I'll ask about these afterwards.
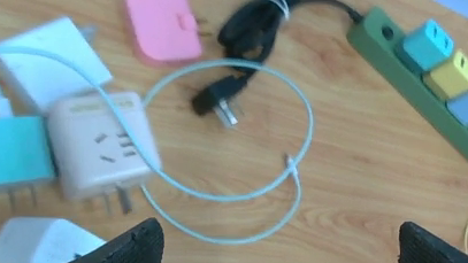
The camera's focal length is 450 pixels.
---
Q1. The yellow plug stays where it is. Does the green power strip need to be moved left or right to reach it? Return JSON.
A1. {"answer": "right"}

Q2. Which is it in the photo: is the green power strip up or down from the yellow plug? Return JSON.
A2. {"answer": "up"}

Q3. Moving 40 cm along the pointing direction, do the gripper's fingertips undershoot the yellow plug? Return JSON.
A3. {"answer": false}

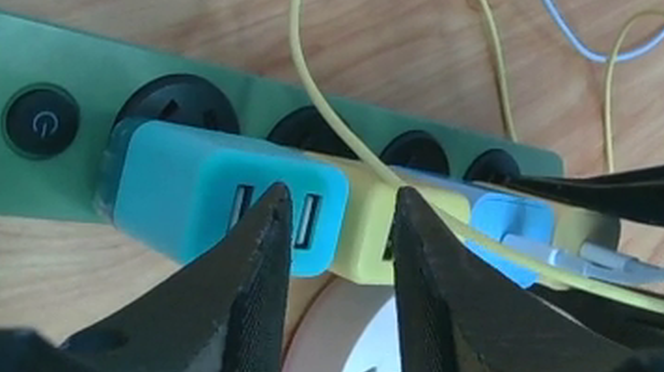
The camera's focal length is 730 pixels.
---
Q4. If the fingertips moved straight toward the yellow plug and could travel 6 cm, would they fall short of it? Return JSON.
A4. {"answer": false}

